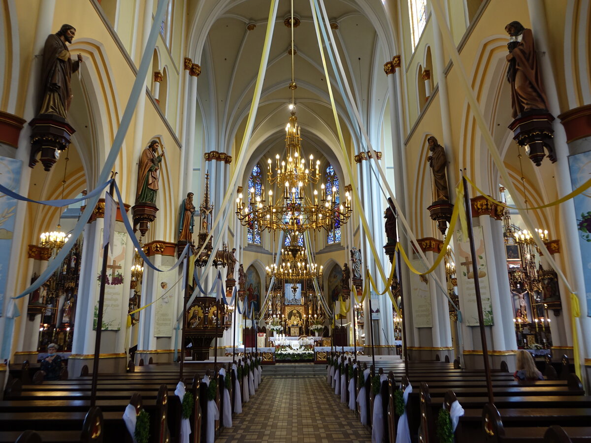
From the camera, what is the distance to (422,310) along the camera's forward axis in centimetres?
1128

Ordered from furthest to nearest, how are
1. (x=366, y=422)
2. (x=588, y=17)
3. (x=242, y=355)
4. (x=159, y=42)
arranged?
1. (x=242, y=355)
2. (x=159, y=42)
3. (x=366, y=422)
4. (x=588, y=17)

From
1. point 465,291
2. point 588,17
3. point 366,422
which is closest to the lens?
point 588,17

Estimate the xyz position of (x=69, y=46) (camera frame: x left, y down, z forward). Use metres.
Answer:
(3.45, -2.67, 6.82)

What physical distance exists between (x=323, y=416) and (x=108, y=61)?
7293mm

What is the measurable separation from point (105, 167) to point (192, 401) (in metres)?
2.76

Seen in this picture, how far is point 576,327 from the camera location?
202 inches

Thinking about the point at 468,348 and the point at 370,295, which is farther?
the point at 370,295

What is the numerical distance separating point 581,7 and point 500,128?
15.1 ft

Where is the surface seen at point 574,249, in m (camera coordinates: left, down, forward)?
(-3.19, 0.32, 5.12)

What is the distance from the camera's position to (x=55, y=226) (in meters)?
14.2

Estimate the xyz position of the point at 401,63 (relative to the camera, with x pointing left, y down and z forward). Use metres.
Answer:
(-3.13, -4.70, 13.26)

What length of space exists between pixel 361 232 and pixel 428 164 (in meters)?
8.44

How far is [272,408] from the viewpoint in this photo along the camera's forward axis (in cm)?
864

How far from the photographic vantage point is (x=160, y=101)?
38.0 ft

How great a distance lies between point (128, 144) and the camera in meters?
8.83

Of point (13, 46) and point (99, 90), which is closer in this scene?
point (13, 46)

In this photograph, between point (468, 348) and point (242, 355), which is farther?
point (242, 355)

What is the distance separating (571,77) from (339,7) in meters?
12.8

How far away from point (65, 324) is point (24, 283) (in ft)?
20.1

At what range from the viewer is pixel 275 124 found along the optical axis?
953 inches

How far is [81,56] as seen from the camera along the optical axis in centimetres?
660

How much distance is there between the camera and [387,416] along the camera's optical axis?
5582mm
